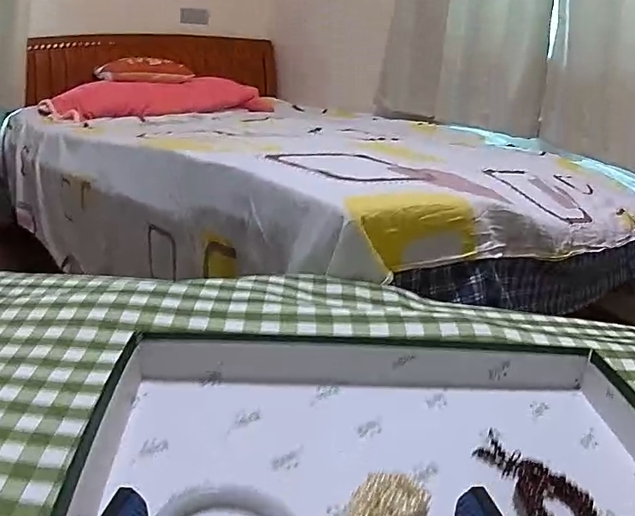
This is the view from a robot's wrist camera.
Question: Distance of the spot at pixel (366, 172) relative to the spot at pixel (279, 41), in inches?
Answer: roughly 92.0 in

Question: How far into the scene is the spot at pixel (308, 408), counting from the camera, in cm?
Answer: roughly 31.5 cm

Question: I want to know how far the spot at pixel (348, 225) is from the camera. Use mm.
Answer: roughly 555 mm

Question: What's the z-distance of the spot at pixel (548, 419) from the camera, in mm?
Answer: roughly 322 mm

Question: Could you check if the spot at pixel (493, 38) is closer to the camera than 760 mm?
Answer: no

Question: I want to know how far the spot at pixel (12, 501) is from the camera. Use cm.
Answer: roughly 21.2 cm

